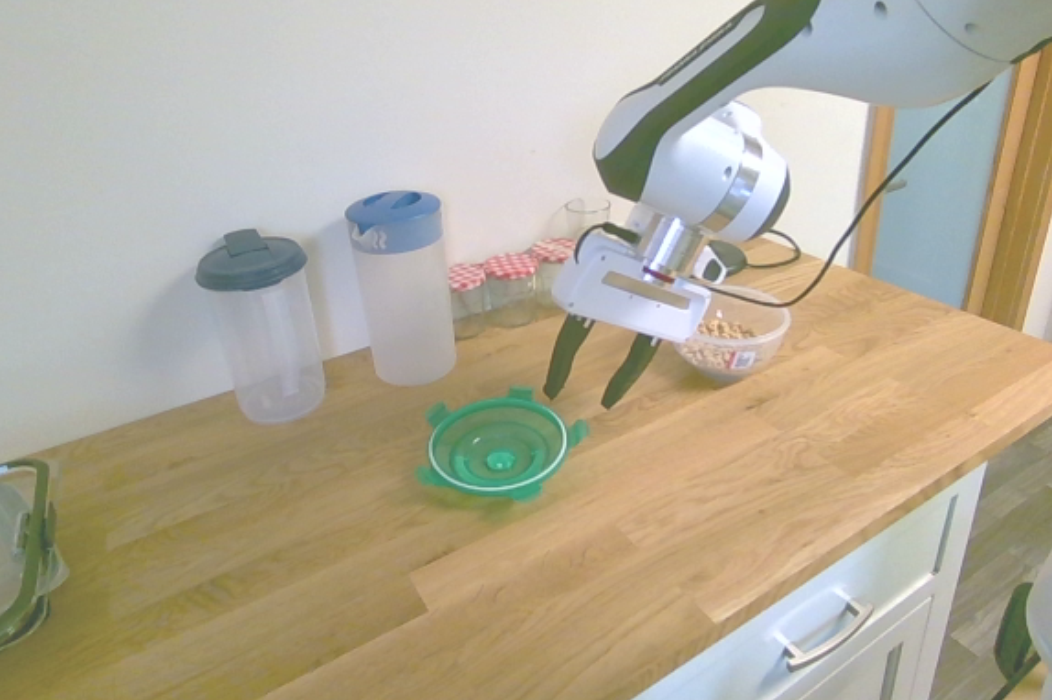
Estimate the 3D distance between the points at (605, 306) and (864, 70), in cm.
34.9
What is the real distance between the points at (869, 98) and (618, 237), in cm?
29.5
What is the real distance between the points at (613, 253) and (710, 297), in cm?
15.5
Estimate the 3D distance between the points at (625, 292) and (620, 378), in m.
0.125
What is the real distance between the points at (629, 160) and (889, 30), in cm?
22.3
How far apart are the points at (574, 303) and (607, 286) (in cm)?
4.0
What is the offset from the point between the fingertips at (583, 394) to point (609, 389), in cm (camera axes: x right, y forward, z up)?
3.2, 2.6, 0.2
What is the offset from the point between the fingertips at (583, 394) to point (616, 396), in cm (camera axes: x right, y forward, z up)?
3.9, 1.5, -0.5
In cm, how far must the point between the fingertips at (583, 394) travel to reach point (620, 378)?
4.9
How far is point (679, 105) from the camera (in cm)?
56.4
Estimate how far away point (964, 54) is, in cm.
42.7
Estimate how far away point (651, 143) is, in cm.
60.4
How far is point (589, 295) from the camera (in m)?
0.728
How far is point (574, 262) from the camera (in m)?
0.724
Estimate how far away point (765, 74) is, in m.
0.508
